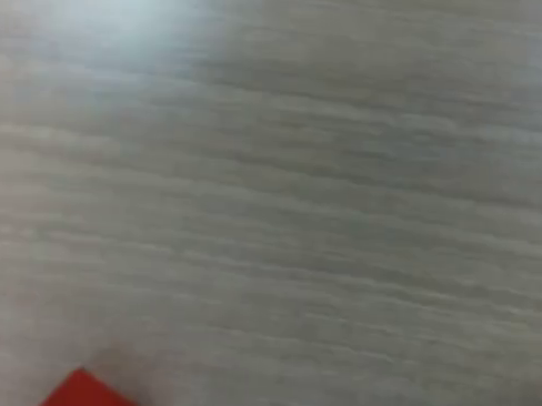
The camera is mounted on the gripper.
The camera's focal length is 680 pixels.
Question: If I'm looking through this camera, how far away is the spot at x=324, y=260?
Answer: The spot at x=324, y=260 sits about 16.7 centimeters away.

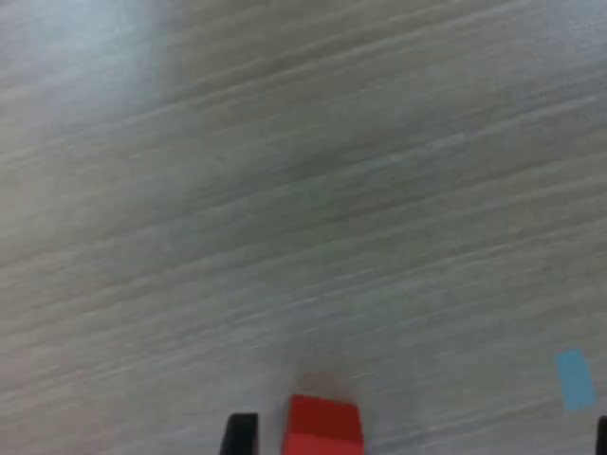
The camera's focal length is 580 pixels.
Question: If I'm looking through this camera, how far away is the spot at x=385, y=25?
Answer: The spot at x=385, y=25 sits about 18.9 centimeters away.

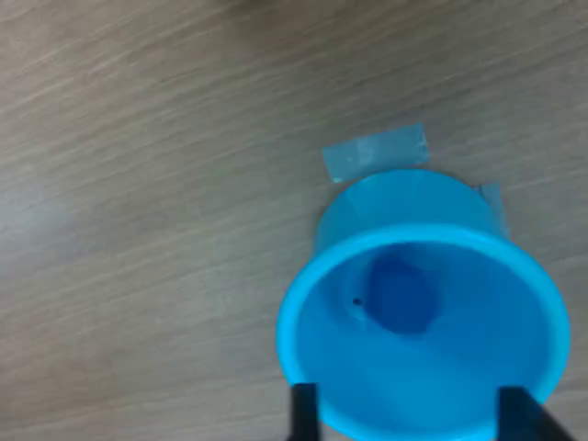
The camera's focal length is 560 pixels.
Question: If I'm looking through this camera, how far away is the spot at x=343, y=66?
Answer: The spot at x=343, y=66 sits about 22.9 centimeters away.

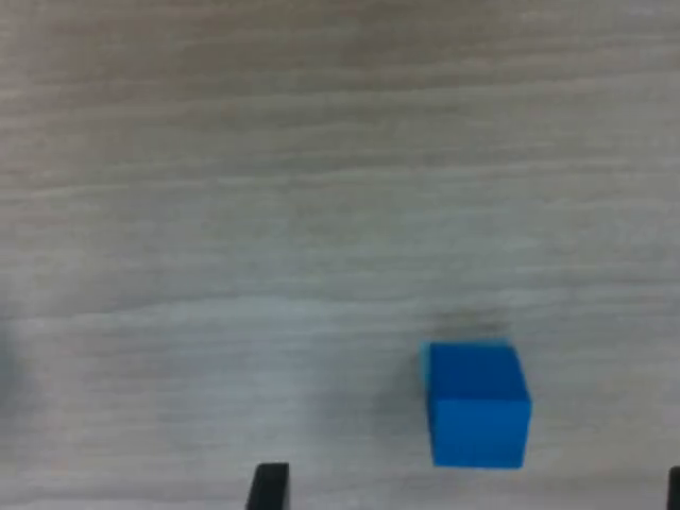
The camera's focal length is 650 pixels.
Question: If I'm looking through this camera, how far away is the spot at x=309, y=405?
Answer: The spot at x=309, y=405 sits about 21.3 centimeters away.

